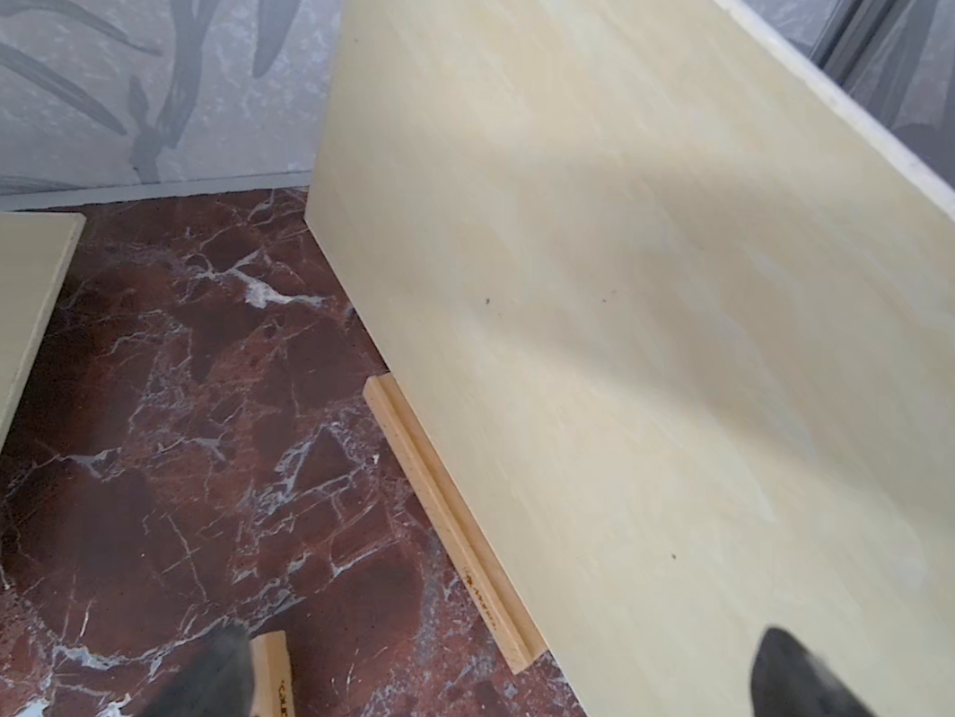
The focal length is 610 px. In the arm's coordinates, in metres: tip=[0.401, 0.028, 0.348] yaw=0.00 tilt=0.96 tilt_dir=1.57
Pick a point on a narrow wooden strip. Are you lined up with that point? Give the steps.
Narrow wooden strip: pixel (514, 631)
Spot straight below the gripper: (501, 661)
Error right in the picture ≈ 0.008 m
Error up in the picture ≈ 0.014 m
Picture right, in the arm's axes = (cos(yaw), sin(yaw)) = (cos(0.00), sin(0.00)) = (1.000, 0.000)
Picture up, in the arm's axes = (-sin(yaw), cos(yaw)) = (0.000, 1.000)
Move = error right × picture right + error up × picture up = 0.008 × (1.000, 0.000) + 0.014 × (0.000, 1.000) = (0.008, 0.014) m
Target = tip + move = (0.401, 0.028) + (0.008, 0.014) = (0.409, 0.042) m
Distance to move = √(0.008² + 0.014²) = 0.016 m
Lined up (within 0.02 m)? 0.016 < 0.02, so yes
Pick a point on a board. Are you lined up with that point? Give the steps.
Board: pixel (766, 402)
Spot straight below the gripper: (501, 661)
Error right in the picture ≈ 0.092 m
Error up in the picture ≈ 0.073 m
Picture right, in the arm's axes = (cos(yaw), sin(yaw)) = (cos(0.00), sin(0.00)) = (1.000, 0.000)
Picture up, in the arm's axes = (-sin(yaw), cos(yaw)) = (0.000, 1.000)
Move = error right × picture right + error up × picture up = 0.092 × (1.000, 0.000) + 0.073 × (0.000, 1.000) = (0.092, 0.073) m
Target = tip + move = (0.401, 0.028) + (0.092, 0.073) = (0.493, 0.101) m
Distance to move = √(0.092² + 0.073²) = 0.117 m
Lined up (within 0.02 m)? 0.117 ≥ 0.02, so no
